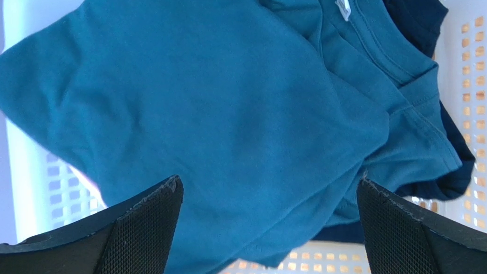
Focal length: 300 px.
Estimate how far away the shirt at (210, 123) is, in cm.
22.1
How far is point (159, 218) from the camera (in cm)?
11.6
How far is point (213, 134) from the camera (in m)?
0.23
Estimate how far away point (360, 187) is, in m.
0.14
